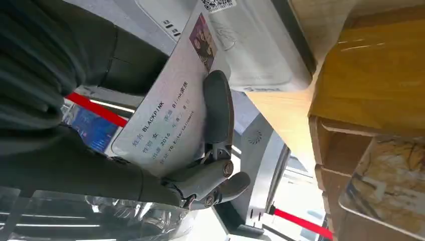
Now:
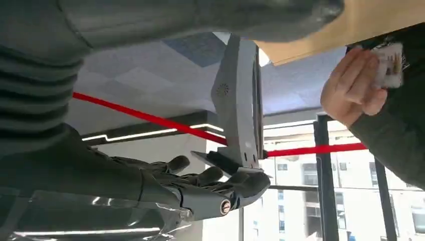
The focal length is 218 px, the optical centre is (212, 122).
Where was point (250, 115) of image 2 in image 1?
[272, 171]
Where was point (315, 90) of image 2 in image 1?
hidden
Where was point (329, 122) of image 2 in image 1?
hidden
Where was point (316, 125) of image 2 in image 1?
hidden
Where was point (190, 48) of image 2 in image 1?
hidden
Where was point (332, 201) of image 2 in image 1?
out of view
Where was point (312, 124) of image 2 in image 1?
hidden
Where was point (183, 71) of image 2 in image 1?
hidden
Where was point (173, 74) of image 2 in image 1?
hidden
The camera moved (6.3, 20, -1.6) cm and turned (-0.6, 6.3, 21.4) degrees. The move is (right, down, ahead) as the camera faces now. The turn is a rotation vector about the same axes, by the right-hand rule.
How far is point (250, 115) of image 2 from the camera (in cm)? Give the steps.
Match in image 1: (272, 171)
Lens distortion: small
Corrected for the turn = (272, 171) rotated by (0.6, -6.3, -21.4) degrees = (260, 147)
Parallax in y = 147 - 115 = 32 px
Pixels from centre = 147 - 122 = 25 px
Depth = (focal length * move down - pixels from centre * move ahead) / parallax = (218 * 20 - 25 * (-1.6)) / 32 = (4360 - (-40)) / 32 = 4400 / 32 = 137.5 cm
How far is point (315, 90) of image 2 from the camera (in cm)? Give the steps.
Match in image 1: hidden, so can't triangulate
Estimated depth: about 243.4 cm
